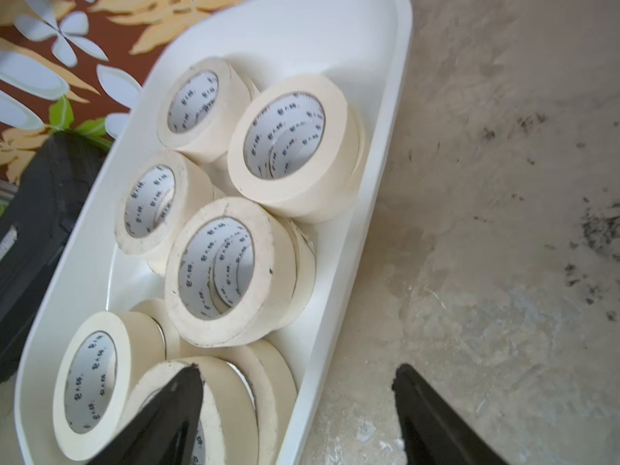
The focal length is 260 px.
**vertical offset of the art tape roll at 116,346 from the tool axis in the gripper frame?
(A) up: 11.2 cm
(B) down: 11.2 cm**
B

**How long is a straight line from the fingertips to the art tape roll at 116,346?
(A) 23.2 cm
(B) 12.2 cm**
A

